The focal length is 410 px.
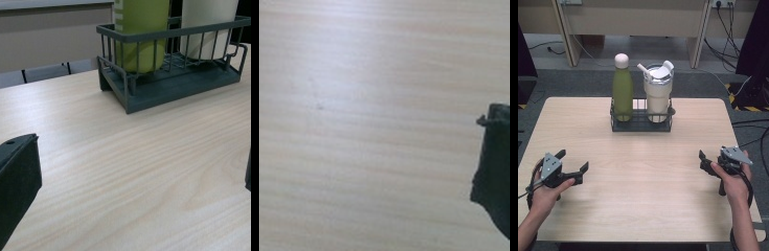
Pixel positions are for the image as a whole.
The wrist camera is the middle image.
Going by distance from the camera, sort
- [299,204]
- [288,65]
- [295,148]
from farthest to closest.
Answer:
[288,65] → [295,148] → [299,204]

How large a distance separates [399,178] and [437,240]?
0.112 feet

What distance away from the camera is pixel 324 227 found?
0.18 m

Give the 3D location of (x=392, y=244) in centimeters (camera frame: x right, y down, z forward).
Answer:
(0.2, 4.9, 17.9)

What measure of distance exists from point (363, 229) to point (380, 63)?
0.13 m

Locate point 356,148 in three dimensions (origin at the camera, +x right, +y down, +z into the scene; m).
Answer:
(-0.015, 0.012, 0.215)

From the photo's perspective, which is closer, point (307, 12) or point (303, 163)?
point (303, 163)

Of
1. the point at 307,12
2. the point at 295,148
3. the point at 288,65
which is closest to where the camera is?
the point at 295,148

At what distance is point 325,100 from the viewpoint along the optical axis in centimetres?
24.0

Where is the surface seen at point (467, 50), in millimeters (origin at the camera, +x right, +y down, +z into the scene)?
(54, -52, 298)

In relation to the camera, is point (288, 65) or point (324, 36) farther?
point (324, 36)

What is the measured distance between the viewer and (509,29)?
0.33 meters

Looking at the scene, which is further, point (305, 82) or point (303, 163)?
point (305, 82)

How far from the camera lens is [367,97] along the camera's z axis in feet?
0.81

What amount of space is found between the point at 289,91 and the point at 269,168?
62 millimetres

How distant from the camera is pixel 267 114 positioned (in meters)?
0.23

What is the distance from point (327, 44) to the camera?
0.28 meters

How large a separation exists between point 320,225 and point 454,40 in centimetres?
17.9

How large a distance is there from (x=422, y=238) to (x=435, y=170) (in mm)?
40

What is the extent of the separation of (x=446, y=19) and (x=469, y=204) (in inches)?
6.75

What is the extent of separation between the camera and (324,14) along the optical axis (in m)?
0.32

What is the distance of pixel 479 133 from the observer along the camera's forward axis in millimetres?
237

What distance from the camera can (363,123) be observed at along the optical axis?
23.1 centimetres
